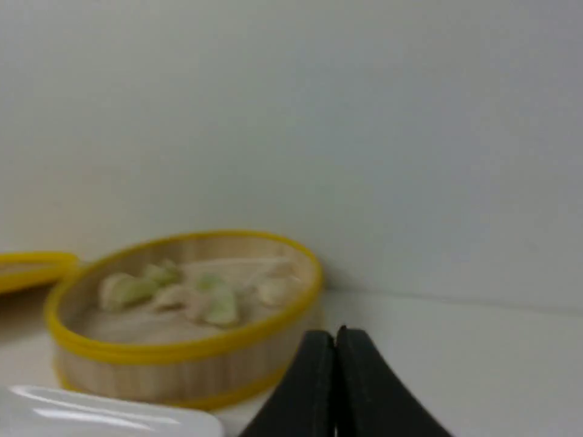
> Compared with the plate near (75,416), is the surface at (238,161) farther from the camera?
yes
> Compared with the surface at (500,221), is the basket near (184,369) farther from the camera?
no
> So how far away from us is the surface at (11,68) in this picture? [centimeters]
73.0 cm
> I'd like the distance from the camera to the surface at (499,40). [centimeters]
51.5 cm
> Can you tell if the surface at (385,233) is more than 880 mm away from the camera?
no
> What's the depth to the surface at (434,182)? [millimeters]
586 mm
